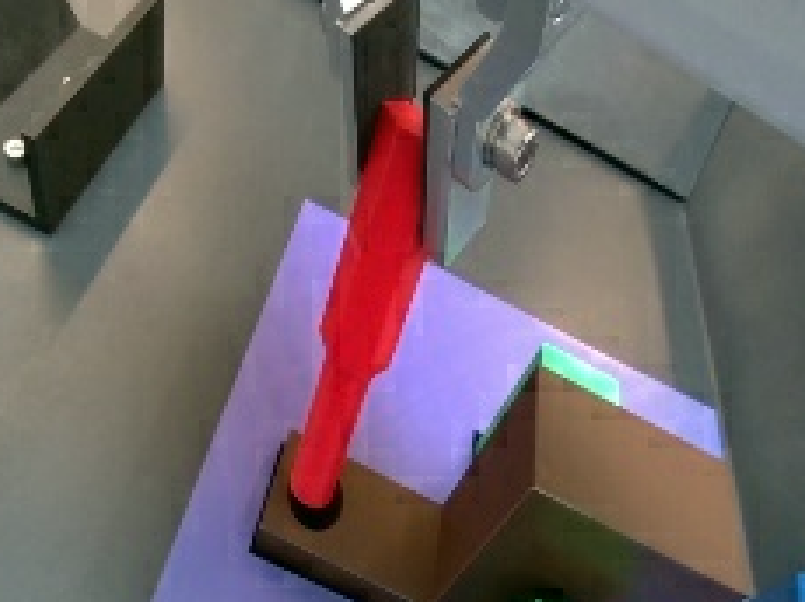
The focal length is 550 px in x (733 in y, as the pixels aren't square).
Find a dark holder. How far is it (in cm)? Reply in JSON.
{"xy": [29, 75], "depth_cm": 31.4}
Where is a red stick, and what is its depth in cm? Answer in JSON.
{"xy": [383, 260], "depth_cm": 14.9}
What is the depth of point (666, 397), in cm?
28.1
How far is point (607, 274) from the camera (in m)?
0.40
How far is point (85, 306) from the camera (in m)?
0.27
